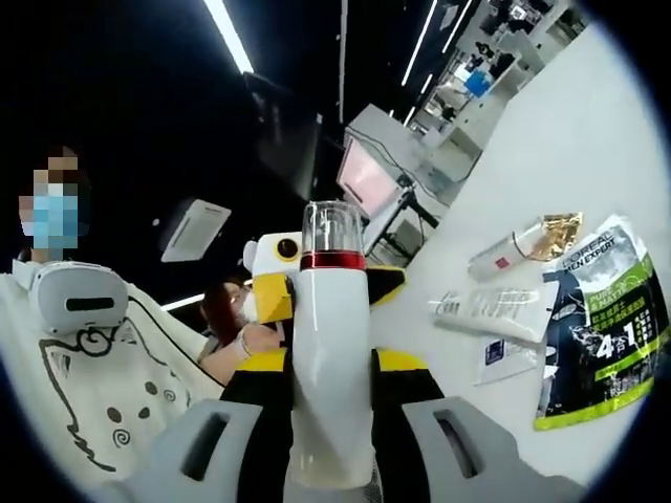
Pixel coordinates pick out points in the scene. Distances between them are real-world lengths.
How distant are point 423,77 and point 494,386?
5.76 meters

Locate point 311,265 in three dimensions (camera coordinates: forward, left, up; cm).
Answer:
(10.2, 0.9, -0.6)

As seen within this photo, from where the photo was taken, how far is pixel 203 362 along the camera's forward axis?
0.932ft

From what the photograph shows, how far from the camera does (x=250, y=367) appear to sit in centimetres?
8.2

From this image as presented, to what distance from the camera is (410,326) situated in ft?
1.13

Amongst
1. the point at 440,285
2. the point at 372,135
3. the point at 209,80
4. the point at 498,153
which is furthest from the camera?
the point at 372,135

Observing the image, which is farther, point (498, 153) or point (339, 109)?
point (339, 109)

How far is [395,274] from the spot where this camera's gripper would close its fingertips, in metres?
0.07

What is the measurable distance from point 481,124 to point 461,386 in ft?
9.21

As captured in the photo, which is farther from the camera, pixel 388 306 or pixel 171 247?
pixel 171 247

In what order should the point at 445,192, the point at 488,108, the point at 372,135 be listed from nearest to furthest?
the point at 488,108 → the point at 445,192 → the point at 372,135

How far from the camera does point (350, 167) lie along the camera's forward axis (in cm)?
79.3

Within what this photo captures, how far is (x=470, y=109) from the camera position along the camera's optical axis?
6.141 ft

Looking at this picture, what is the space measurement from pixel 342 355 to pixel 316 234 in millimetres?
59

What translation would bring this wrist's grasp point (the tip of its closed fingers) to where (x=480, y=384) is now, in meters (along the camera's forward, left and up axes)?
(0.012, -0.122, -0.063)

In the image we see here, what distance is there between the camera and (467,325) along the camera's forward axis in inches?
7.93

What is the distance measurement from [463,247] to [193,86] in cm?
218.9

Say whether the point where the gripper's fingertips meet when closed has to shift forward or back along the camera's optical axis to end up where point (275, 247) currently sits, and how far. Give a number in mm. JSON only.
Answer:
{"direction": "forward", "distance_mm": 102}

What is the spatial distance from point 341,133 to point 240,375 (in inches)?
196.61

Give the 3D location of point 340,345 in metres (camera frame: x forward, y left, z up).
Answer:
(0.088, -0.003, -0.039)

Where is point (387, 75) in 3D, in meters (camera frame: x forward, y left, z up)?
(3.578, -1.195, 3.819)

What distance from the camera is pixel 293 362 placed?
9.1 cm

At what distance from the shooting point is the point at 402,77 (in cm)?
380.6

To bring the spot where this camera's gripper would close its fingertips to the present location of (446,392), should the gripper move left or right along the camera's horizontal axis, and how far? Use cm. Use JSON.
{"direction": "right", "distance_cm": 10.4}

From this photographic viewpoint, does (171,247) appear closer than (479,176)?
No

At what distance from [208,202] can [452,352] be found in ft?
9.27

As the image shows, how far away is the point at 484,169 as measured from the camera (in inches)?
19.32
